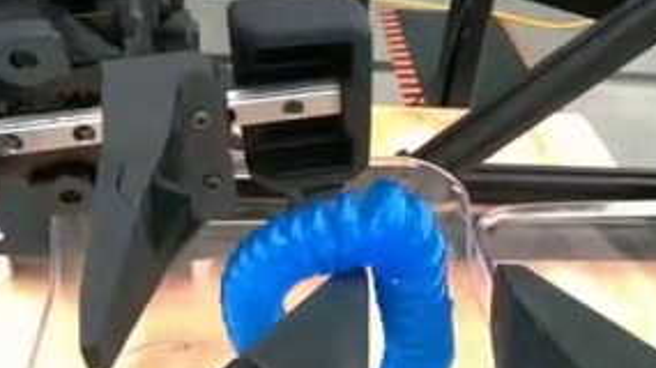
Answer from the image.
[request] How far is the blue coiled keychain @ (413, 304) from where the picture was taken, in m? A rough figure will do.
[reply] 0.12
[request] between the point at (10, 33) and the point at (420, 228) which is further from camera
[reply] point at (10, 33)
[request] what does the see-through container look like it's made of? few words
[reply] Clear plastic
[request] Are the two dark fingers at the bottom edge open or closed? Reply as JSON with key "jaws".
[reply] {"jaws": "open"}
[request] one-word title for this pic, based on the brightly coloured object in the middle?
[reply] Coil
